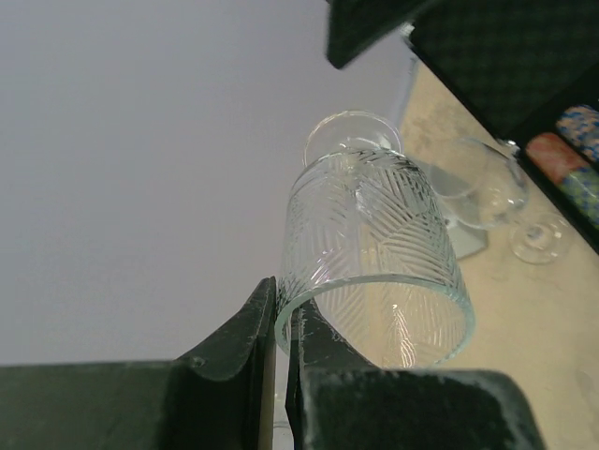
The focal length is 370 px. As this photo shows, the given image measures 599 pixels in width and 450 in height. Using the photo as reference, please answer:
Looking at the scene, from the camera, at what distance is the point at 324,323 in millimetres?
97

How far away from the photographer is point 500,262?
0.48 metres

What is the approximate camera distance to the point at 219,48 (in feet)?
1.84

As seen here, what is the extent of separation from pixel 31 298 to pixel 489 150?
54.7cm

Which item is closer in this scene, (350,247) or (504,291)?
(350,247)

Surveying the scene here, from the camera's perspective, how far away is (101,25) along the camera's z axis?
0.47 m

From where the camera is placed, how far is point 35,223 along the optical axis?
442mm

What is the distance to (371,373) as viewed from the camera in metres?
0.03

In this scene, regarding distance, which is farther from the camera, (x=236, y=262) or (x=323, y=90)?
(x=323, y=90)

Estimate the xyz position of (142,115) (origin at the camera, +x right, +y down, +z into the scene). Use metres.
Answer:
(-0.227, -0.156, 0.505)

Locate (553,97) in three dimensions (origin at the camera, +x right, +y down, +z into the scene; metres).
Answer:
(0.316, -0.167, 0.460)

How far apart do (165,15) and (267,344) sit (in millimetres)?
571

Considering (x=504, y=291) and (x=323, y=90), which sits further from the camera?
(x=323, y=90)

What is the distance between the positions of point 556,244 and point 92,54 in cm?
62.7

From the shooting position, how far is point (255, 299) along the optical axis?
11.7 centimetres

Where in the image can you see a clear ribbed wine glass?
[375, 247]

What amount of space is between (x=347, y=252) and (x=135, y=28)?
1.735ft

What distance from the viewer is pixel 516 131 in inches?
19.01
